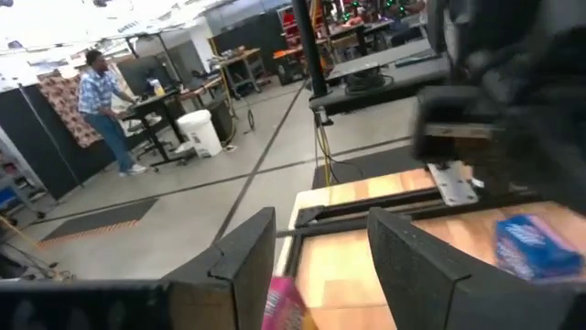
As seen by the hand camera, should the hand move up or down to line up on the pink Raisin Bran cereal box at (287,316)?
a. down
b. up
a. down
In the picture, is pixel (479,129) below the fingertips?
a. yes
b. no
b. no
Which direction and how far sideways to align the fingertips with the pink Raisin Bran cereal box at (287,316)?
1.8 cm left
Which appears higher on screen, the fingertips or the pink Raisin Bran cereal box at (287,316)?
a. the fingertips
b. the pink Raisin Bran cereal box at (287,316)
a. the fingertips
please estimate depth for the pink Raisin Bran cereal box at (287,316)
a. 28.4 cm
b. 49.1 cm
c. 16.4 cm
a. 28.4 cm
